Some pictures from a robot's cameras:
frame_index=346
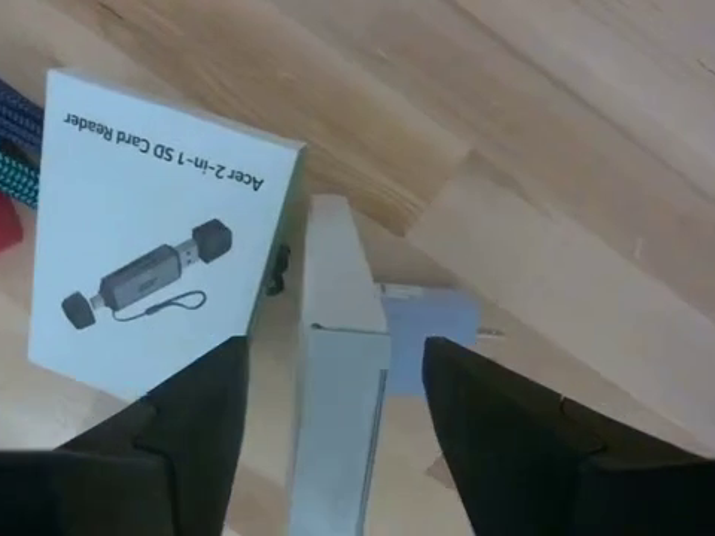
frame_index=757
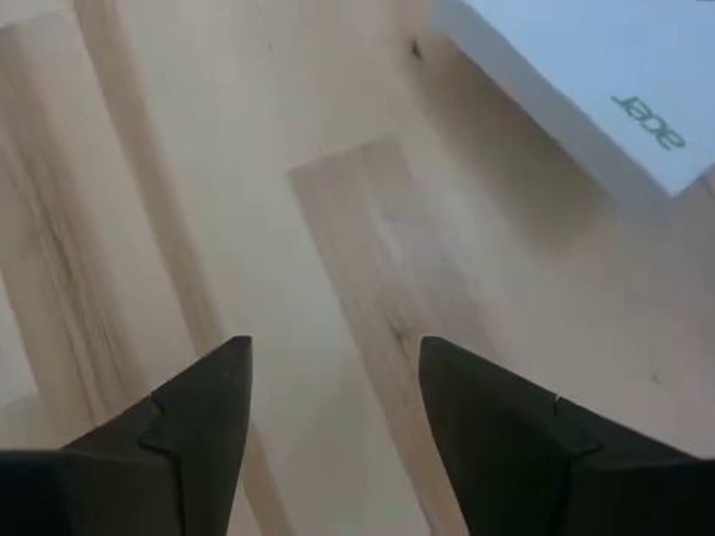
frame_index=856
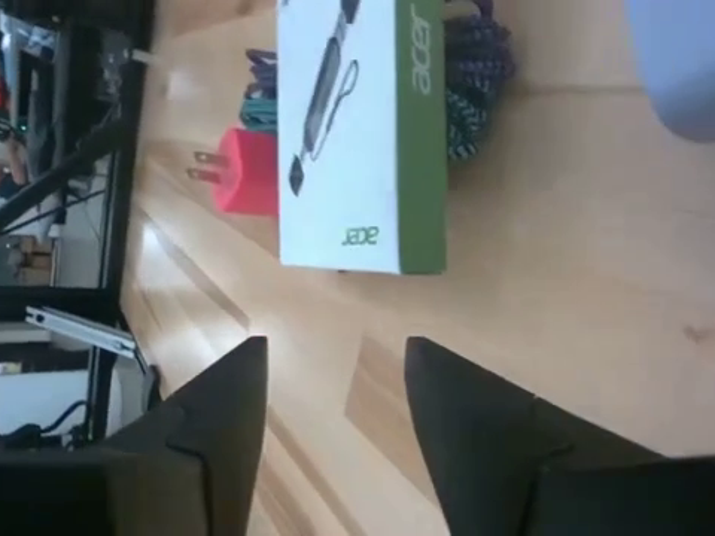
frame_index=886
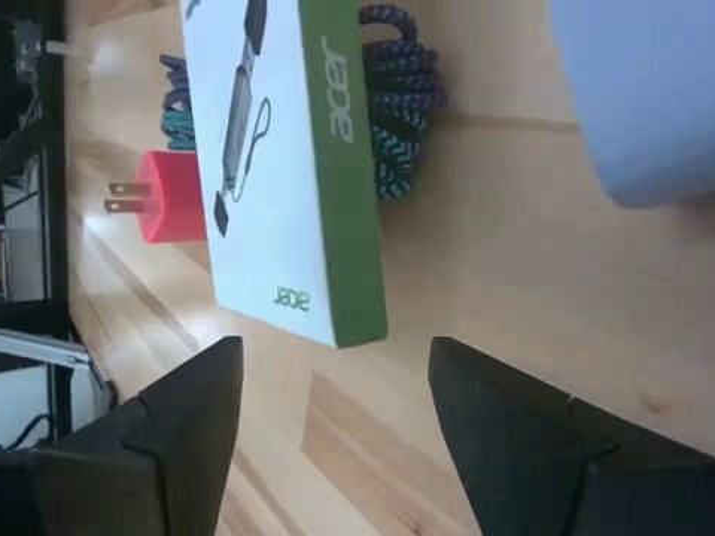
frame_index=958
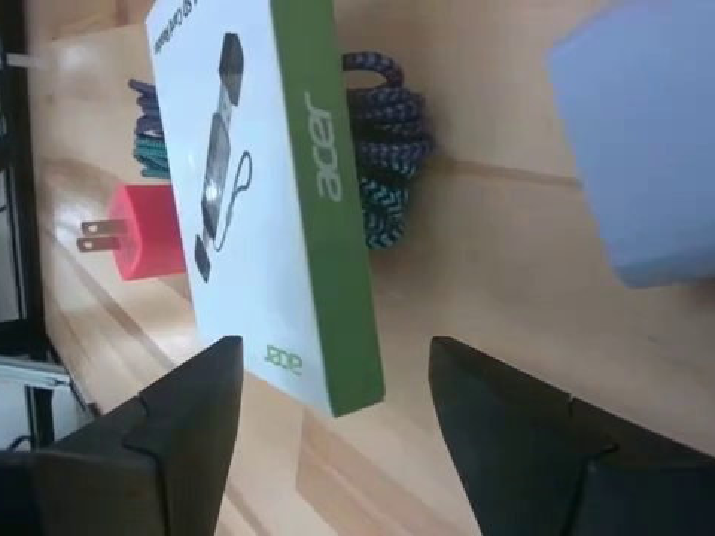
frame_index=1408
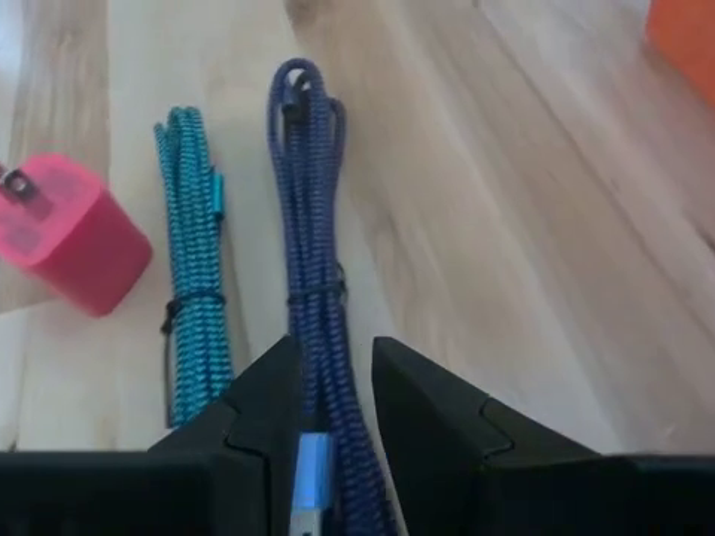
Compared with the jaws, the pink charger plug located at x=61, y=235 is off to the left.
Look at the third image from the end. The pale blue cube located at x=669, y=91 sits 7.4 centimetres from the gripper's fingertips.
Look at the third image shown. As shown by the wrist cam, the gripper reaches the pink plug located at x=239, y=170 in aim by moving up.
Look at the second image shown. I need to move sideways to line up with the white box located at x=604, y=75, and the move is 6.9 centimetres to the right.
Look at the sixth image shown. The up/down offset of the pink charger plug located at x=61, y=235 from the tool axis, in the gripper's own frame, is 1.9 centimetres up.
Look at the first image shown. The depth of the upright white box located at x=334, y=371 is 8.8 centimetres.
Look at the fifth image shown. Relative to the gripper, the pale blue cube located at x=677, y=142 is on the right.
